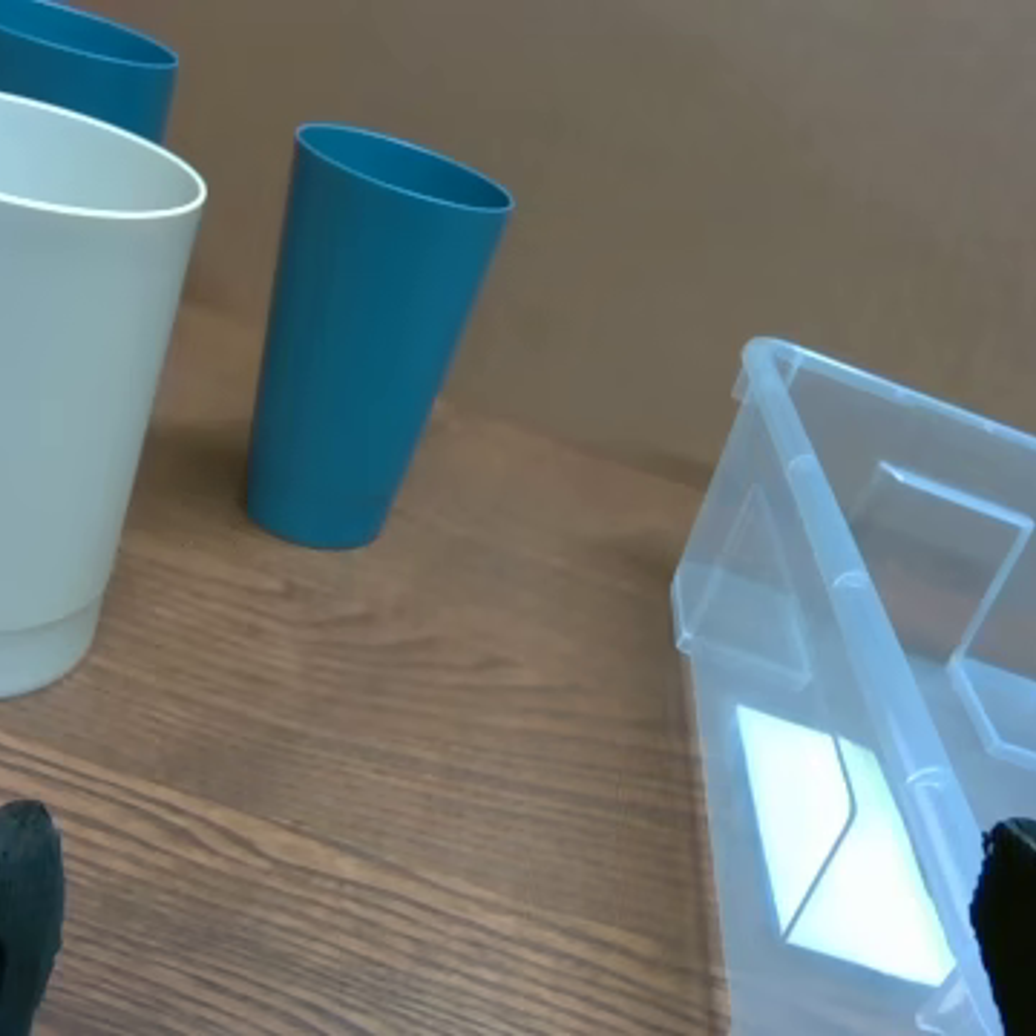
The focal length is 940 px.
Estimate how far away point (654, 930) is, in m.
0.305
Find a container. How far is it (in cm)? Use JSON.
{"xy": [994, 631], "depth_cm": 51.3}
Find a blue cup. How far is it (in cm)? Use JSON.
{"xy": [392, 228], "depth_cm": 34.0}
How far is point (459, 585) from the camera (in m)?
0.435
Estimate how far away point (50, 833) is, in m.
0.093
